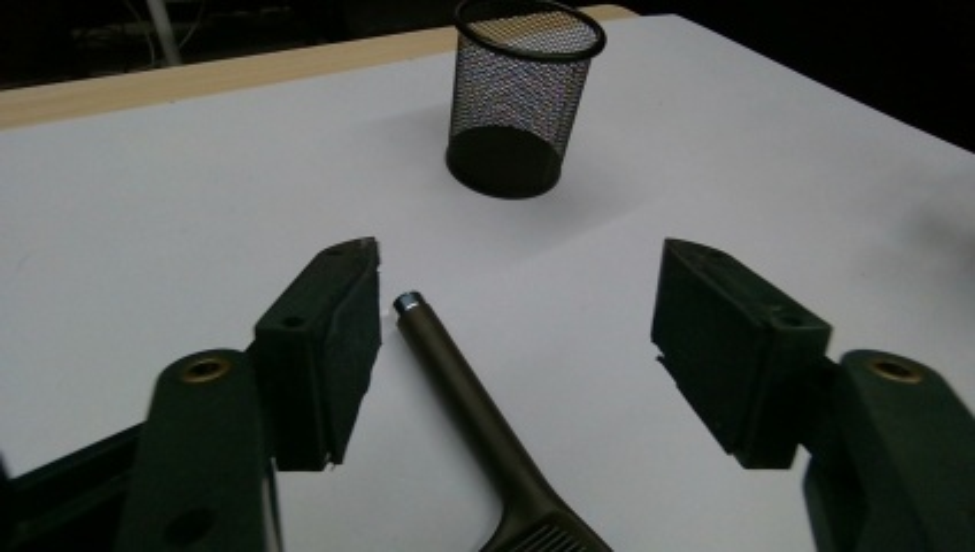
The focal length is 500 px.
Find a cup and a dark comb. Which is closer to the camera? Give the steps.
Cup: pixel (539, 37), depth ≈ 32.4 cm
Dark comb: pixel (539, 527), depth ≈ 18.2 cm
Depths: 18.2 < 32.4
Closer: dark comb
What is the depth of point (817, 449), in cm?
7.2
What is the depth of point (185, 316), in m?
0.233
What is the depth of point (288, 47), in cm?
177.9
